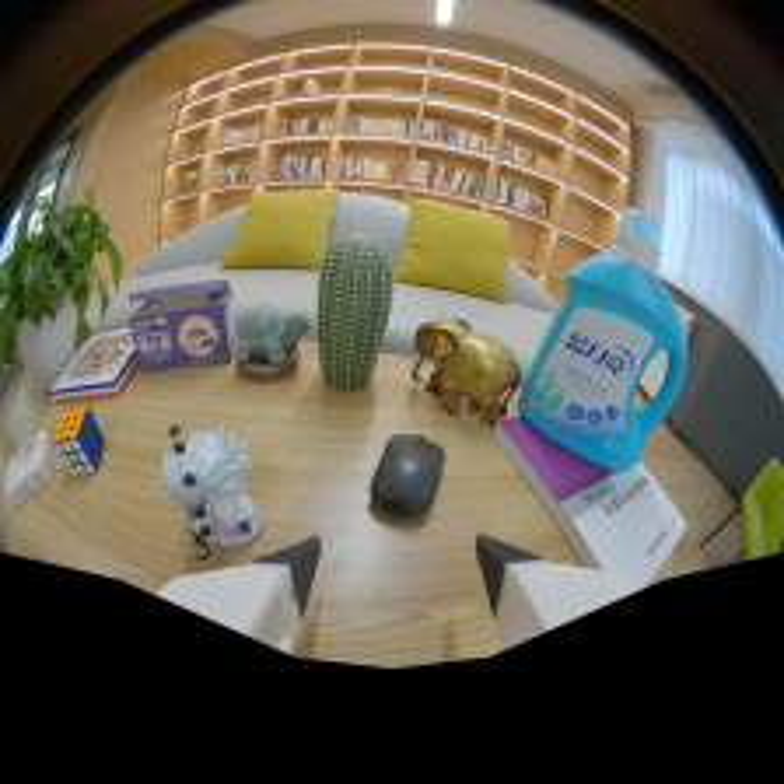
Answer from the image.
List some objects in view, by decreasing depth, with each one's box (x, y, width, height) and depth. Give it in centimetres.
gray sofa: [91, 192, 465, 182]; 107.7 cm
yellow pillow: [396, 200, 115, 101]; 98.7 cm
yellow pillow: [220, 189, 120, 81]; 96.8 cm
gray-green elephant figurine: [238, 304, 74, 60]; 35.1 cm
purple cardboard box: [130, 280, 101, 91]; 33.9 cm
golden elephant figurine: [413, 315, 109, 112]; 31.4 cm
green cactus: [318, 234, 74, 158]; 29.1 cm
black computer mouse: [371, 434, 73, 84]; 24.5 cm
blue detergent bottle: [522, 210, 168, 262]; 21.9 cm
white and purple book: [497, 416, 189, 172]; 21.8 cm
white dragon figurine: [161, 427, 101, 133]; 15.7 cm

